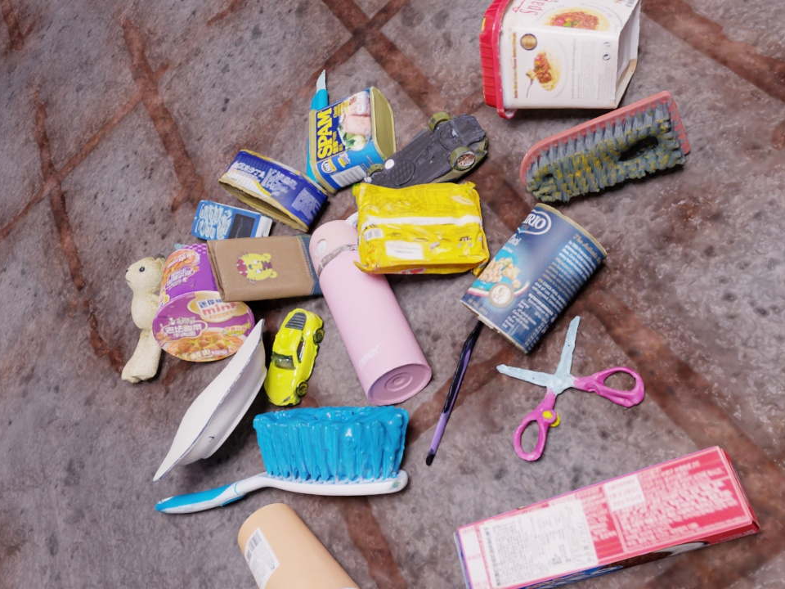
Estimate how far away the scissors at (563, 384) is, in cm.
63.0
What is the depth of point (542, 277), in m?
0.612
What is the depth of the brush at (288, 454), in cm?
72.8
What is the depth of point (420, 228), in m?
0.702
